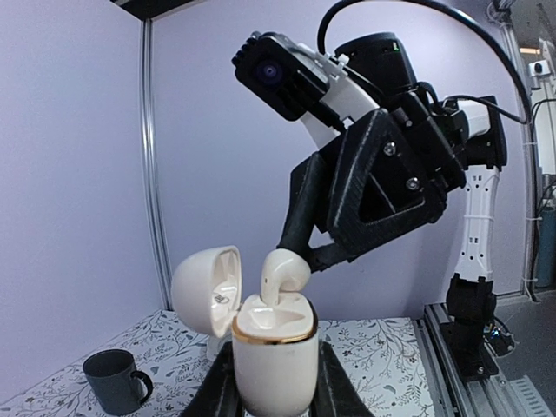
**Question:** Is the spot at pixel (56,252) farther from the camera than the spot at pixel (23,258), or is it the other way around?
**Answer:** The spot at pixel (56,252)

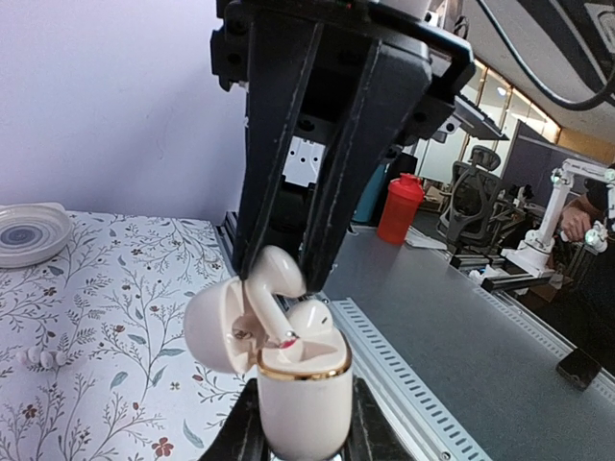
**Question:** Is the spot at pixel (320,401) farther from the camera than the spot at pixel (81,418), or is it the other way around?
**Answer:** The spot at pixel (81,418)

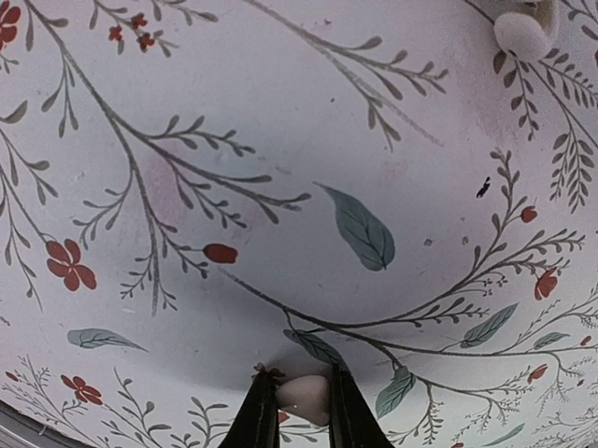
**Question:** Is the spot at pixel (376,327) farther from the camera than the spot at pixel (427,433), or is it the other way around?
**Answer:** The spot at pixel (427,433)

